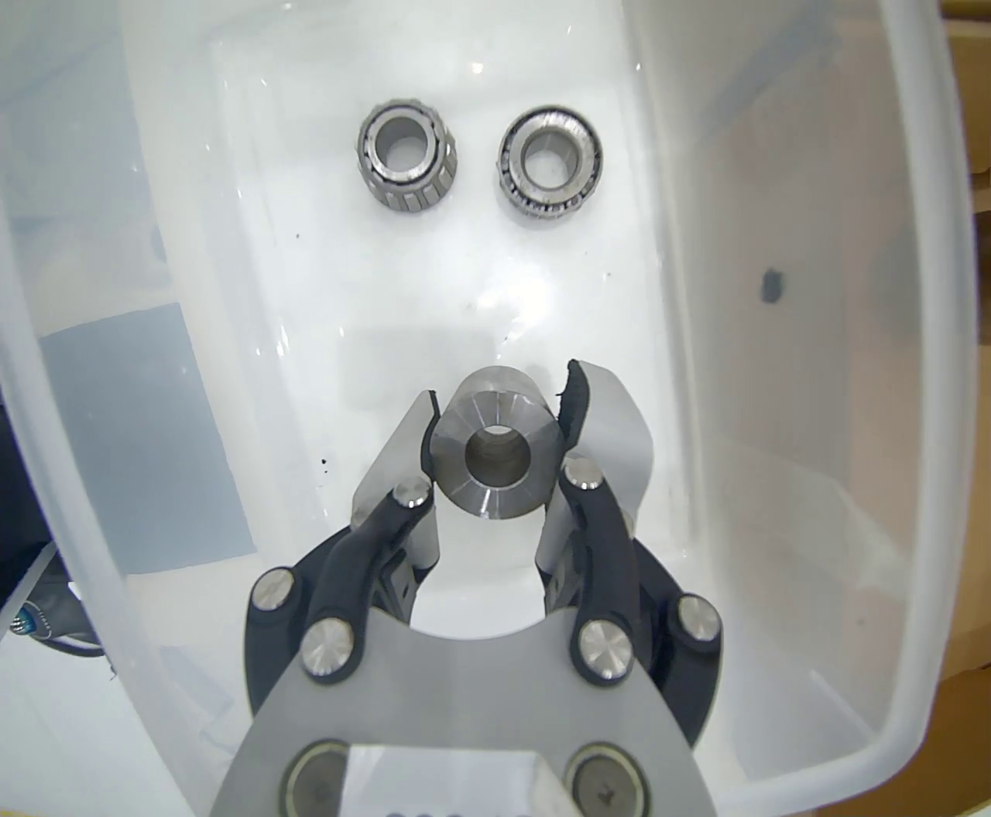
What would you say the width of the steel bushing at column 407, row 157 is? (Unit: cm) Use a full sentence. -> Edge to edge, the steel bushing at column 407, row 157 spans 3.6 centimeters.
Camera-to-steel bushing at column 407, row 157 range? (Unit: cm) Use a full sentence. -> From where the picture was taken, the steel bushing at column 407, row 157 is about 14.5 centimeters away.
